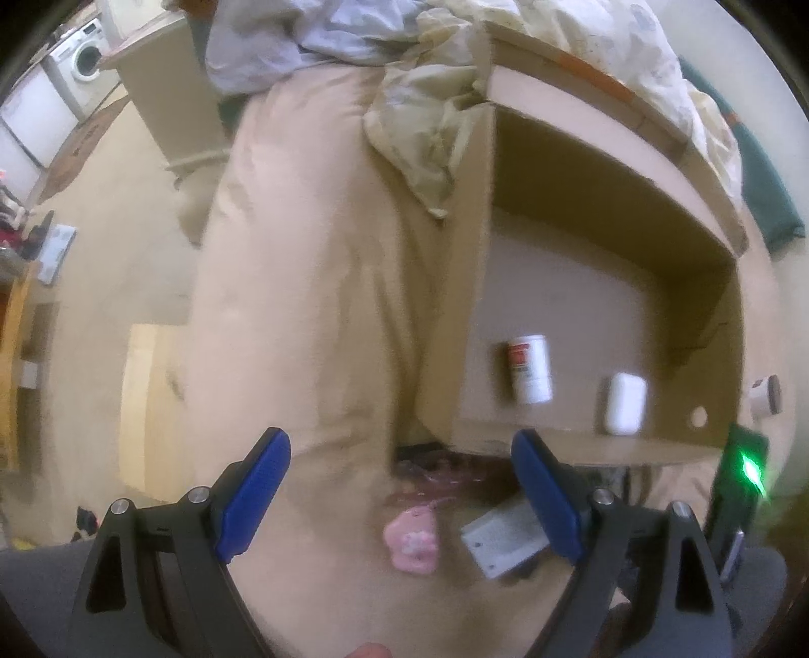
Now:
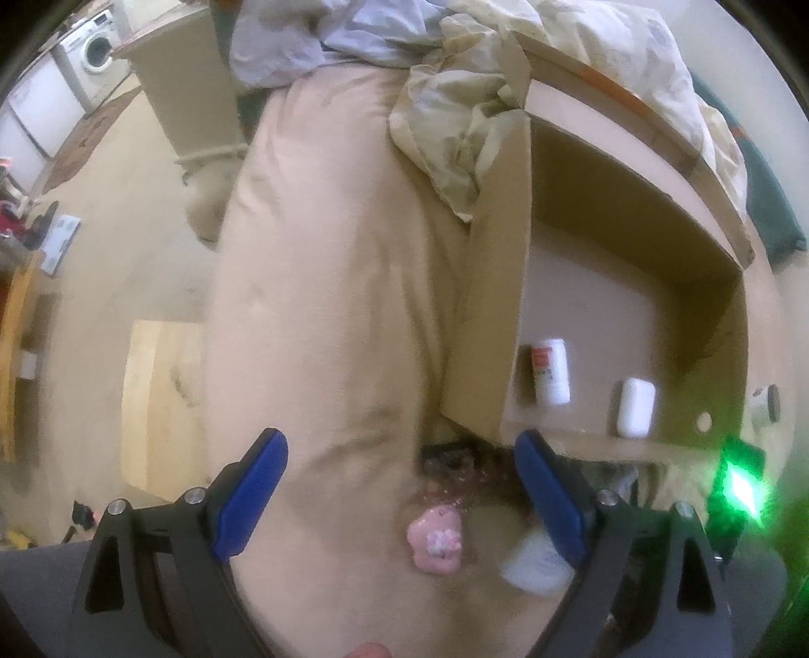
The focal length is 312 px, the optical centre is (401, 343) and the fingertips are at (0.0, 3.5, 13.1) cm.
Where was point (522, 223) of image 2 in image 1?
[479, 216]
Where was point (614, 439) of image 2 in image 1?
[602, 437]
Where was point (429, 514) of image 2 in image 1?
[403, 516]
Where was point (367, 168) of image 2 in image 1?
[340, 169]
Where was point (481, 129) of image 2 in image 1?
[452, 122]
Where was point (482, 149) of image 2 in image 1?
[454, 143]
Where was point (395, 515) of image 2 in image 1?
[371, 516]
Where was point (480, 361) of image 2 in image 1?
[439, 360]
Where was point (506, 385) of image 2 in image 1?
[462, 384]
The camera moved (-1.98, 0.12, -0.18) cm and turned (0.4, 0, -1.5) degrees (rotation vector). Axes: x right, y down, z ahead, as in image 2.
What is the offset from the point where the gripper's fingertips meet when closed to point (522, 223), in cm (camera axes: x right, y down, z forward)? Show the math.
Match in image 1: (479, 216)
Lens distortion: too large to triangulate
Estimated depth ≈ 13.2 cm
Right of the camera ≈ 5.7 cm
Down from the camera ≈ -5.7 cm
From the fingertips = (right, down, depth) - fingertips = (5.7, -5.7, 13.2) - (0.0, 3.5, 13.1) = (5.7, -9.2, 0.1) cm
Between the fingers? no
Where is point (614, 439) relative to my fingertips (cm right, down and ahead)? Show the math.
Match in image 1: (602, 437)
Lens distortion: too large to triangulate
Estimated depth ≈ 20.4 cm
Right of the camera ≈ 17.6 cm
Down from the camera ≈ 7.9 cm
From the fingertips = (right, down, depth) - fingertips = (17.6, 7.9, 20.4) - (0.0, 3.5, 13.1) = (17.6, 4.4, 7.3) cm
Between the fingers? no
